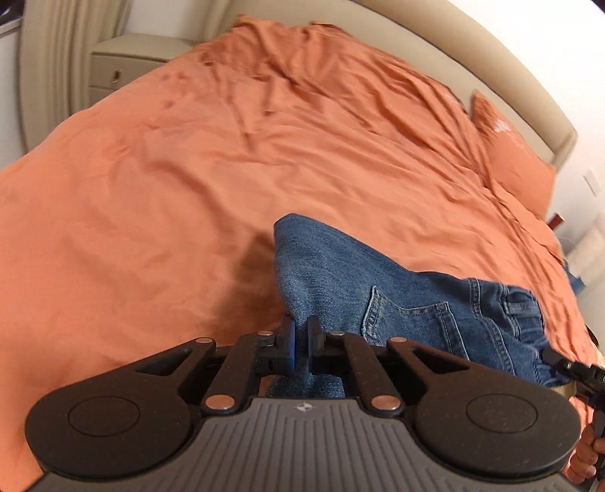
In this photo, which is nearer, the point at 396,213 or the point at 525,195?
the point at 396,213

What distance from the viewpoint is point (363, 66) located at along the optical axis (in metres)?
0.685

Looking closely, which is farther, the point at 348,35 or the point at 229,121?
the point at 348,35

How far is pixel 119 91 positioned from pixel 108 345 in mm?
497

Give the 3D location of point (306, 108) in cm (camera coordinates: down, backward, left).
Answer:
(-33.0, -57.1, -0.7)

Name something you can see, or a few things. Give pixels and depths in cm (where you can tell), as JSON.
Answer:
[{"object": "beige headboard", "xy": [491, 68], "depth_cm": 83.9}, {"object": "beige nightstand", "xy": [124, 64], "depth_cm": 73.3}, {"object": "waistband", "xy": [522, 303]}, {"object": "orange pillow", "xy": [518, 162], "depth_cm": 90.4}, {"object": "orange bed cover", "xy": [189, 189], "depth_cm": 29.6}]

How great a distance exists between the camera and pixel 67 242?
0.635ft

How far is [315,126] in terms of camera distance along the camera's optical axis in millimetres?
532

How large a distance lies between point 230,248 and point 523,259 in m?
0.801

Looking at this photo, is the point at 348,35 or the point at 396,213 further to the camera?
the point at 348,35

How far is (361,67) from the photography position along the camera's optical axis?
0.682m

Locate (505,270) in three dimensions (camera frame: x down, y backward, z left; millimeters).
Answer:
(36, -537, -476)

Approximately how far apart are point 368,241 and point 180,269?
9.64 inches

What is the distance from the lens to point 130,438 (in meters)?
0.042

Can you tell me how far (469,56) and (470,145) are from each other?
0.507 meters

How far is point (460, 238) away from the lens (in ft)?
1.635

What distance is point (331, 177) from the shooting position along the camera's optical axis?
433 millimetres

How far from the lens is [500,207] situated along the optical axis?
2.476 feet
